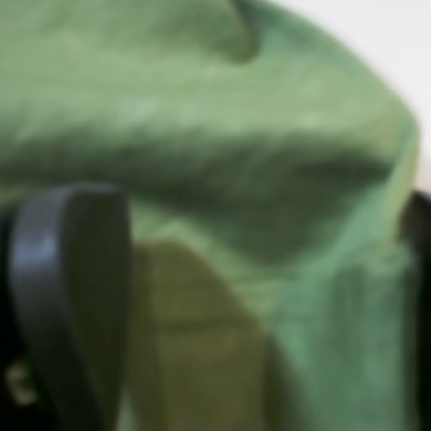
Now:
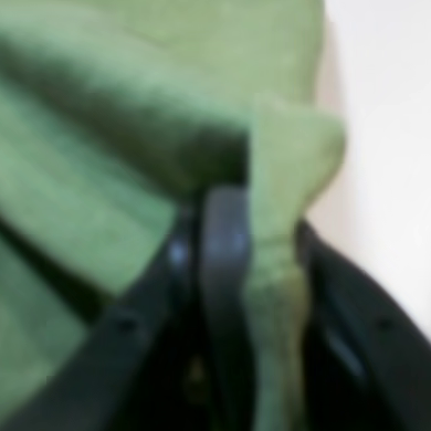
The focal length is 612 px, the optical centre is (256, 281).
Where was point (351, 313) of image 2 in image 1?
on the gripper
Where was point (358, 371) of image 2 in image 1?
on the gripper
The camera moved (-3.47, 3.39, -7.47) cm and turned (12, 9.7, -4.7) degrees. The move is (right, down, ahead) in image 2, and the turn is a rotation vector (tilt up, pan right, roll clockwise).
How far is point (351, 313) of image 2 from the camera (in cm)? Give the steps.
Same point in image 1: it moves with the camera, so can't triangulate
Depth by eye ≈ 8.9 cm
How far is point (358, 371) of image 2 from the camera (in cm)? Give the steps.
Same point in image 1: it moves with the camera, so can't triangulate
Depth by eye ≈ 8.1 cm
